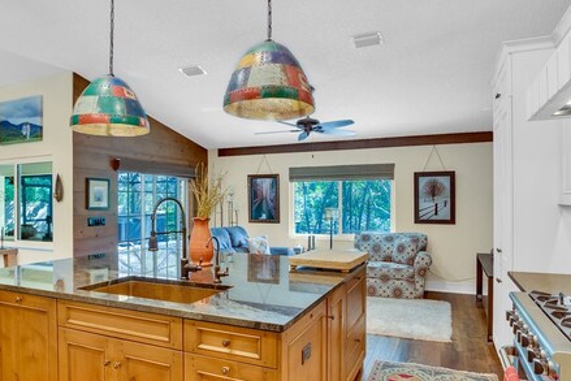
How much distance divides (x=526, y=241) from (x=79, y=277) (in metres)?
2.97

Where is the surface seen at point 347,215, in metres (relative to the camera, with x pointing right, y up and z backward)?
(1.07, -0.43, -6.99)

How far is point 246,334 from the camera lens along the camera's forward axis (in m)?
1.61

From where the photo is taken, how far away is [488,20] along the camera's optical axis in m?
3.15

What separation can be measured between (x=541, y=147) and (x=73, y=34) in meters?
4.22

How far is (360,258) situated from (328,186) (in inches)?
174

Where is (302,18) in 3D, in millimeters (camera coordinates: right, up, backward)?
(133, 1394, -3338)

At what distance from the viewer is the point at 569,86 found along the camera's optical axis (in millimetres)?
1530

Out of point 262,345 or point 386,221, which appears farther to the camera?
point 386,221

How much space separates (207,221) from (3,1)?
285cm

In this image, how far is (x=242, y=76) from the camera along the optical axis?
173 cm

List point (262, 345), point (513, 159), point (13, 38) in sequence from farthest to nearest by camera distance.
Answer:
point (13, 38) > point (513, 159) > point (262, 345)

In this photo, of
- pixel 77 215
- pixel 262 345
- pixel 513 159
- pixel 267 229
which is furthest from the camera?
pixel 267 229

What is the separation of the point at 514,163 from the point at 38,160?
5350mm

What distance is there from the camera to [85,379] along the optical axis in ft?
6.53

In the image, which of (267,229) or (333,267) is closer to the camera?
(333,267)

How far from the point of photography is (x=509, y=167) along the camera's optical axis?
9.91 ft

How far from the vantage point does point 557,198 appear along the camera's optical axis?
281 cm

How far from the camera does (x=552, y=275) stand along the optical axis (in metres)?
2.51

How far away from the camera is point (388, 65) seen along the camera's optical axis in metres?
4.07

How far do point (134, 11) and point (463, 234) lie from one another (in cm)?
534

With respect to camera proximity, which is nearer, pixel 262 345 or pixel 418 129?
pixel 262 345

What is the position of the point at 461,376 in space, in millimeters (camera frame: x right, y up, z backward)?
(1372, -1460, -3178)
